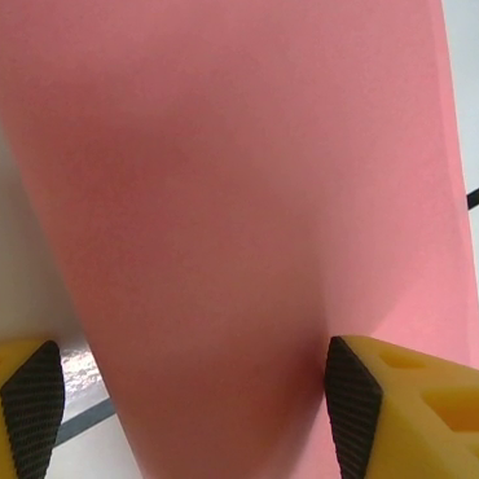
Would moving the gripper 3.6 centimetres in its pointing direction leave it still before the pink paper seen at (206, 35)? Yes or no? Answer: no
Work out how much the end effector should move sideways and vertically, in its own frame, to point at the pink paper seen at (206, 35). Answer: 0.2 centimetres to the right and 5.5 centimetres up
